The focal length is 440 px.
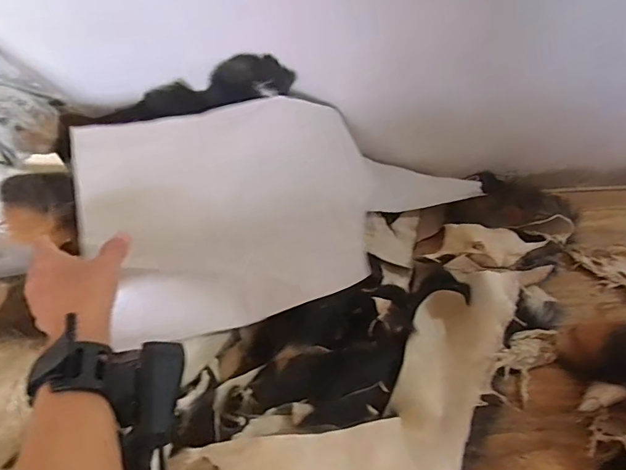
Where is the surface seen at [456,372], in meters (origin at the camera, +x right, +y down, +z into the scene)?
(0.154, 0.148, 0.462)

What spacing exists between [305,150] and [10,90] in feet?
1.193

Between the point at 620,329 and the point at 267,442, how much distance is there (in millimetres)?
365

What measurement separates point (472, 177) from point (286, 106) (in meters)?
0.306

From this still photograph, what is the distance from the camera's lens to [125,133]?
51.3cm

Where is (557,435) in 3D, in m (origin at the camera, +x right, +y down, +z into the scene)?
(0.240, 0.196, 0.413)

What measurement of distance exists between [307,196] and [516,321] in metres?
0.282

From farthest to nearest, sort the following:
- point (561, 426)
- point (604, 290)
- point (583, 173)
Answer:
1. point (583, 173)
2. point (604, 290)
3. point (561, 426)

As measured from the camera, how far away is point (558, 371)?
1.488 ft

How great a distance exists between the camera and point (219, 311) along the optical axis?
48.3 centimetres

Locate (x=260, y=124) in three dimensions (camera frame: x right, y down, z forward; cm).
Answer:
(-6.3, -13.6, 55.5)

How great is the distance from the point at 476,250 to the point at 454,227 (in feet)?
0.165

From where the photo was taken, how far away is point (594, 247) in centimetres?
57.1

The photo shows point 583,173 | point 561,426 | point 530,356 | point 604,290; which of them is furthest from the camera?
point 583,173

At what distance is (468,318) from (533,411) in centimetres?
11.3

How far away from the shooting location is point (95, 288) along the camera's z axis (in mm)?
379

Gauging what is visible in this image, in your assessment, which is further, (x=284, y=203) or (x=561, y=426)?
(x=284, y=203)

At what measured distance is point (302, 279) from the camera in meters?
0.484

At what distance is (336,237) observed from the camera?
51.7 cm

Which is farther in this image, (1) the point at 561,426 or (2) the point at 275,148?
(2) the point at 275,148

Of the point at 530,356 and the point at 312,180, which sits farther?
the point at 312,180

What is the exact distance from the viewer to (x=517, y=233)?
58.0 centimetres

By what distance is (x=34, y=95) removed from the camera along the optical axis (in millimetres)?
598
